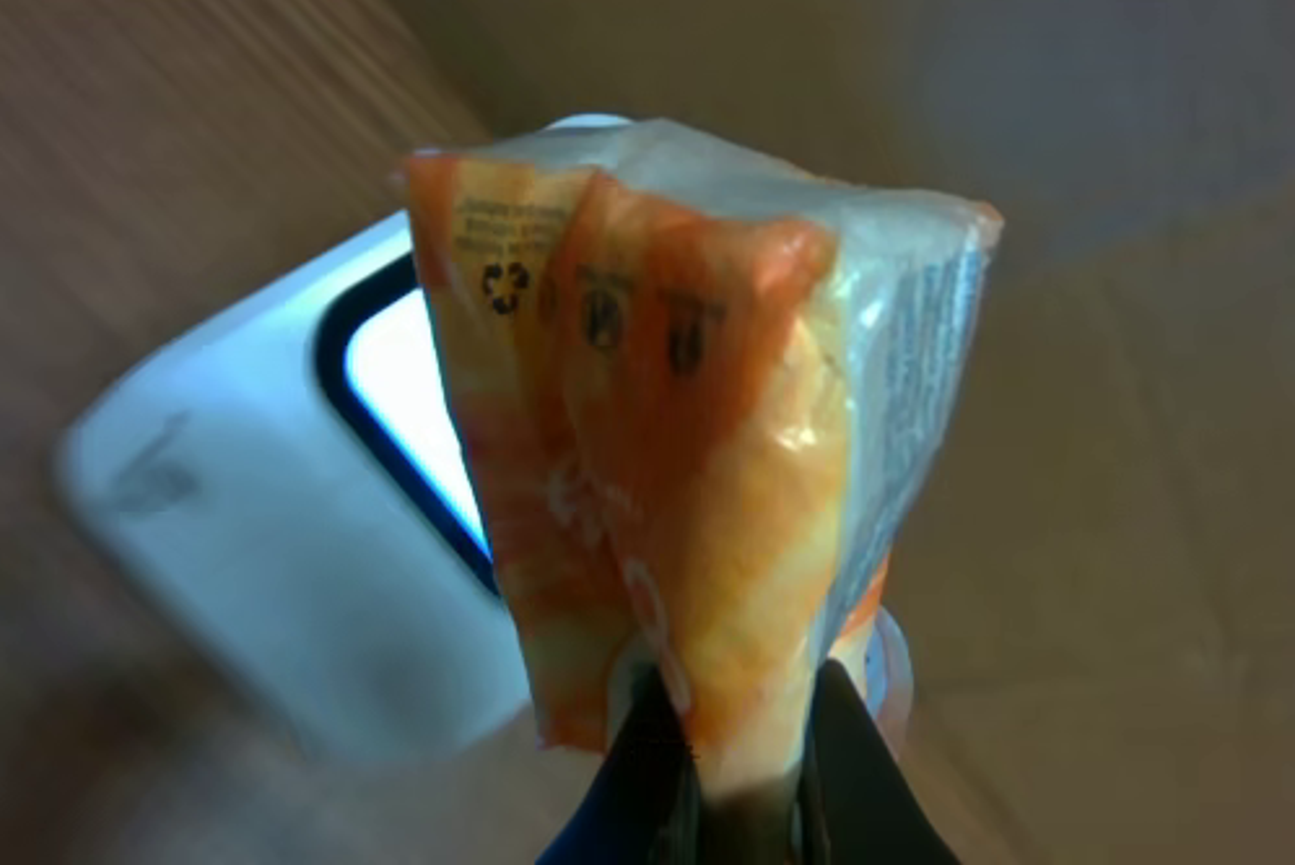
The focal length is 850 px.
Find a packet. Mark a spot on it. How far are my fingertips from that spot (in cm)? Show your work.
Where the fingertips would meet: at (774, 703), depth ~ 9.5 cm
Packet: at (699, 305), depth ~ 6.8 cm
Forward = object depth - fingertip depth = 6.8 - 9.5 = -2.7 cm
Right of the fingertips ~ -0.6 cm
Down from the fingertips ~ -4.2 cm
Distance = sqrt(forward**2 + right**2 + down**2) = sqrt((-2.7)**2 + (-0.6)**2 + (-4.2)**2) = 5.0 cm
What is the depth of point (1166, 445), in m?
0.237
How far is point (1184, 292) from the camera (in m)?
0.212
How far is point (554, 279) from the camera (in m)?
0.076
